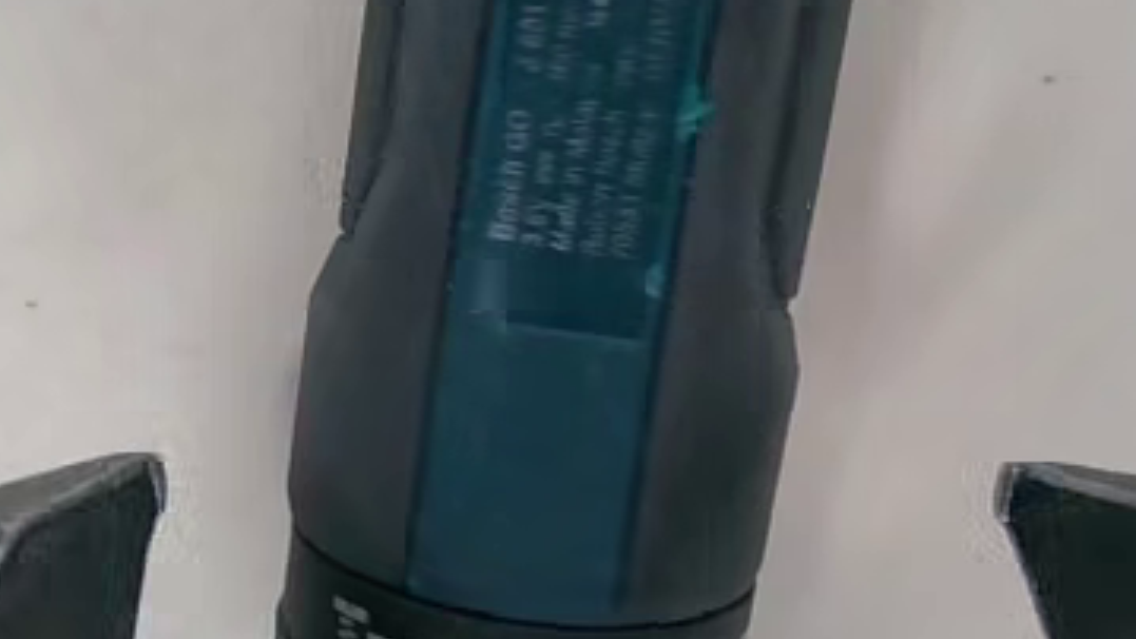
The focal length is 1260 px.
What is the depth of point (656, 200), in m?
0.084
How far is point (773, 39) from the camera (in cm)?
8.3
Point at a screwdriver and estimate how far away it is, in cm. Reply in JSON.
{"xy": [605, 77], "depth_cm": 8.1}
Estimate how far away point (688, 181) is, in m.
0.084
